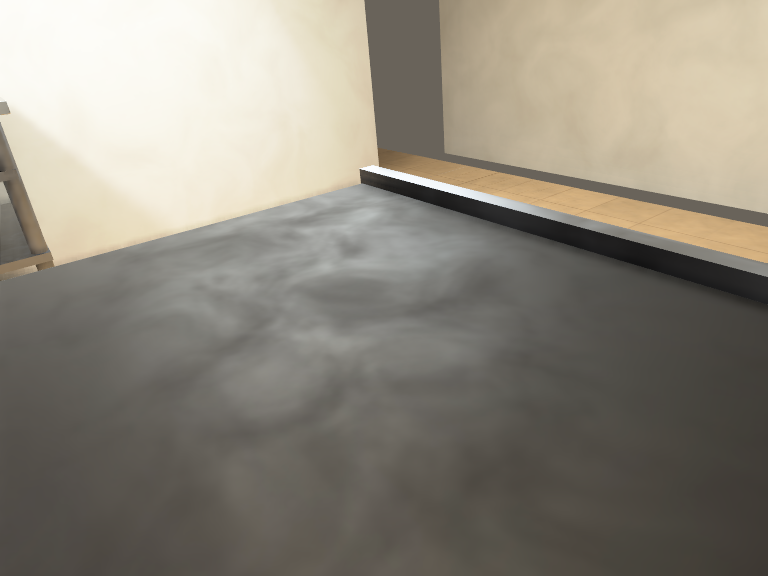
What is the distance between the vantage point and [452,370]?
213 mm

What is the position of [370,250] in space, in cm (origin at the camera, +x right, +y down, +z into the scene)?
(-0.8, -2.2, 33.1)

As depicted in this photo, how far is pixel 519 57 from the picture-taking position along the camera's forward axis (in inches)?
137.91

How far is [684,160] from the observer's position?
2.875 metres

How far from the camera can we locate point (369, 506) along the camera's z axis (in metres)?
0.157

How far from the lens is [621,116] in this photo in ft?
10.096

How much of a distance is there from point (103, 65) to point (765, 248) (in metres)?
3.088

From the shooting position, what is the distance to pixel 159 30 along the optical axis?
2.749 meters

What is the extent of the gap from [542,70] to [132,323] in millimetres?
3578

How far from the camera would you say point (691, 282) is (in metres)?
0.261

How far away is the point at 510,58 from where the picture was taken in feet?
11.685

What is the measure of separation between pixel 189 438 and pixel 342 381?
0.058 meters

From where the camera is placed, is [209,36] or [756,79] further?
[209,36]

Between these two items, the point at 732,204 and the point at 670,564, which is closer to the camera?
the point at 670,564

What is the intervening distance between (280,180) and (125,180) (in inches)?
34.67

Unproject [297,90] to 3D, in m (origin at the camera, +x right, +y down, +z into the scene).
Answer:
(-0.511, -1.168, 3.269)

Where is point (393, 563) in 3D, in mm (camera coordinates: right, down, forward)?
(2, 70, 140)

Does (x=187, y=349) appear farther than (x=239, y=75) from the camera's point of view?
No

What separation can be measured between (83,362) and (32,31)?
2887 mm

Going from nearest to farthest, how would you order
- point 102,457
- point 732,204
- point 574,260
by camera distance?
point 102,457
point 574,260
point 732,204

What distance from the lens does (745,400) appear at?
18.3 centimetres

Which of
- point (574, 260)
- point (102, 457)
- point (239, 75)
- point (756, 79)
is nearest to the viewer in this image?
point (102, 457)

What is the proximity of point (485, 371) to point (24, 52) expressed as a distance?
2.990 metres
